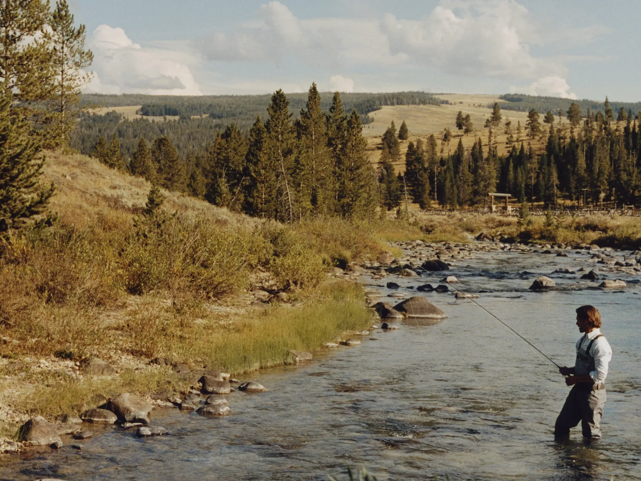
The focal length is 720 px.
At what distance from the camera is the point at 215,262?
21.9 m

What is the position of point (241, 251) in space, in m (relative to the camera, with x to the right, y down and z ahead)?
(-2.70, 0.38, 24.81)

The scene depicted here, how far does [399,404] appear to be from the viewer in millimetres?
12846

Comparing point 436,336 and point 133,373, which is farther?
point 436,336

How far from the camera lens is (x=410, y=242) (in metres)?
63.2

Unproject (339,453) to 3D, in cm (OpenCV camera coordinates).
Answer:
(27, 304, 1028)

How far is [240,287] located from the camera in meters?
22.4

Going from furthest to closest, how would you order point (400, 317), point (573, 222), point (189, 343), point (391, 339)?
point (573, 222)
point (400, 317)
point (391, 339)
point (189, 343)

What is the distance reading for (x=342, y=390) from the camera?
45.5 feet

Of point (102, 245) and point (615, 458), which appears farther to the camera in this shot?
point (102, 245)

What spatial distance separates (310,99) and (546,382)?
55746mm

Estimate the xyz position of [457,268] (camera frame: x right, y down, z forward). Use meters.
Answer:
(7.61, 1.57, 39.80)

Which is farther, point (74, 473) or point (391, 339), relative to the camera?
point (391, 339)

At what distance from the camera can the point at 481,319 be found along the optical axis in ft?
74.5

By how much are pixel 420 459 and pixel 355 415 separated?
235 centimetres

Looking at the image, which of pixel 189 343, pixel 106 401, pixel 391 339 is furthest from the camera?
pixel 391 339

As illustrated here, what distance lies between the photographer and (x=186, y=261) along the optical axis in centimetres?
2180

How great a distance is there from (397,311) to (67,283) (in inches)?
408

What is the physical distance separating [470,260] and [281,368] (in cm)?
3134

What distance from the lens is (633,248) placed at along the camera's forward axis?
179 feet

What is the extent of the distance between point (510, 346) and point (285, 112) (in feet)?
145

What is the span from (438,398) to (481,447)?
2.84 metres

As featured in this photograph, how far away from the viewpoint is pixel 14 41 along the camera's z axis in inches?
1308
